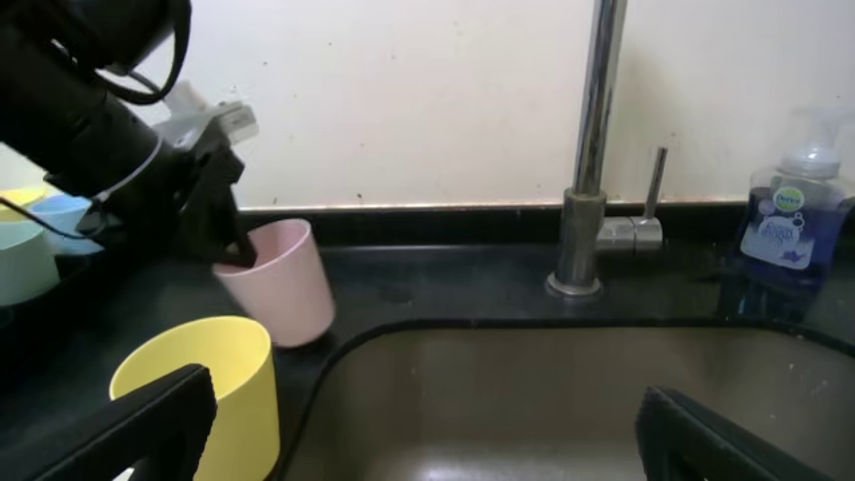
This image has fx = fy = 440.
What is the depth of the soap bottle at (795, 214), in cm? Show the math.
Physical size ≈ 16.4 cm
Edge pixels: (777, 290), (821, 108)
Size in the image = √((821 - 777)² + (290 - 108)²) = 187 px
Distance from the camera = focal length × physical size / size in the image = 440 × 16.4 / 187 = 38.6 cm
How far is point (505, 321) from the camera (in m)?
0.37
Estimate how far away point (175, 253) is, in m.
0.28
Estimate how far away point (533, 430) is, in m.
0.42
